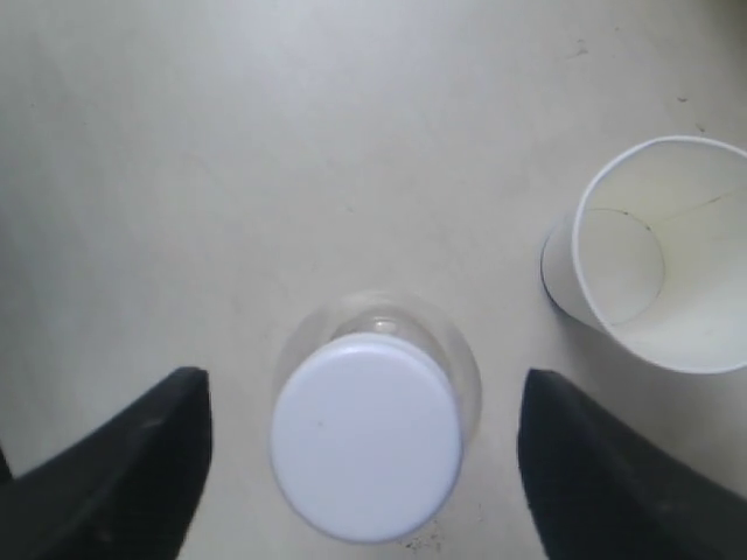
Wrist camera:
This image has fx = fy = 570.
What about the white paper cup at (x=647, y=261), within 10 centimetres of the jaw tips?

no

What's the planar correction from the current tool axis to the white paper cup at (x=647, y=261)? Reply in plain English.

The alignment correction needed for the white paper cup at (x=647, y=261) in the gripper's frame is 12.7 centimetres to the right and 2.2 centimetres down.

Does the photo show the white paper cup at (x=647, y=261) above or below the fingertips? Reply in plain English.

In the photo, the white paper cup at (x=647, y=261) is above the fingertips.

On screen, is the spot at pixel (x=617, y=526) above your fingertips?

No.

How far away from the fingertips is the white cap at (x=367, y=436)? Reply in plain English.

The Euclidean distance from the gripper fingertips to the white cap at (x=367, y=436) is 0.8 centimetres.

